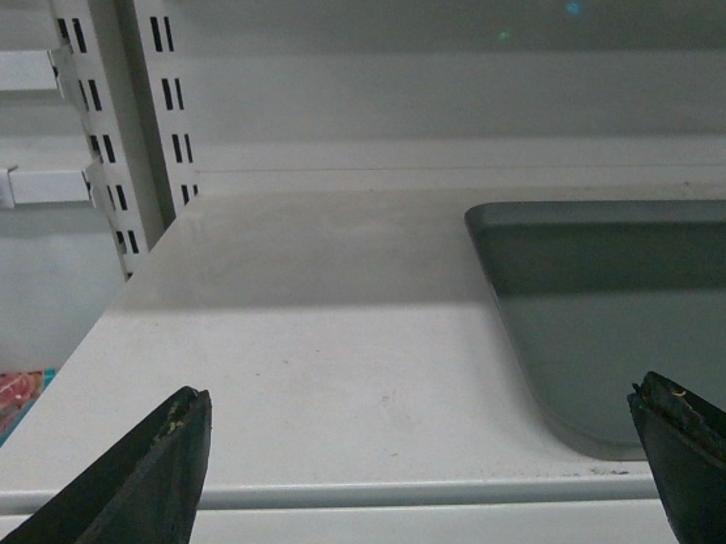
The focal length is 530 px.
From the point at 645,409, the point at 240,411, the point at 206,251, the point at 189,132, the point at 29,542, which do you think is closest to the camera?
the point at 29,542

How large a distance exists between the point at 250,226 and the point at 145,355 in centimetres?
17.9

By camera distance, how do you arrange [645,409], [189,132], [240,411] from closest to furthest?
[645,409] → [240,411] → [189,132]

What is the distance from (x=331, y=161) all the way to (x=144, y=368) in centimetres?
28.7

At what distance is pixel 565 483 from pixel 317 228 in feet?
0.966

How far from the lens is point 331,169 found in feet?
1.682

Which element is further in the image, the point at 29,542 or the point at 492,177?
the point at 492,177

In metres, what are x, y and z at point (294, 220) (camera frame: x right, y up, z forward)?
(-0.061, 0.046, 0.464)

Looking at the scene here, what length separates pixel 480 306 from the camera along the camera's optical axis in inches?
13.15

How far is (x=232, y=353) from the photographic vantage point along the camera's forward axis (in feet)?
0.973

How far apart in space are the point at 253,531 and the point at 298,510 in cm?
2.0

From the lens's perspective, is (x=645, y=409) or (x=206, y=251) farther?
(x=206, y=251)

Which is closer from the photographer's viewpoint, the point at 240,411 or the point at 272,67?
the point at 240,411

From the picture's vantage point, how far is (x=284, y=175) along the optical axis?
514mm

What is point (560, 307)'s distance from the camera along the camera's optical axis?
32.3cm

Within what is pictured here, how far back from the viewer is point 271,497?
213 mm

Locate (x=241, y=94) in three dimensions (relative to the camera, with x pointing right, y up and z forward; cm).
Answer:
(-11.1, 16.1, 47.9)

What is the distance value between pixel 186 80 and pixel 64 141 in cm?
12.8

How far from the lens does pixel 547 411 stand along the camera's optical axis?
23.6 cm

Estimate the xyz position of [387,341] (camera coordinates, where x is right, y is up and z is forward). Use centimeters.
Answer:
(1.4, -4.0, 30.2)

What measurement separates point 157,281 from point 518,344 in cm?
25.0

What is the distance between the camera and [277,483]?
0.216 metres

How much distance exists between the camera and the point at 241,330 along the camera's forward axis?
1.040ft
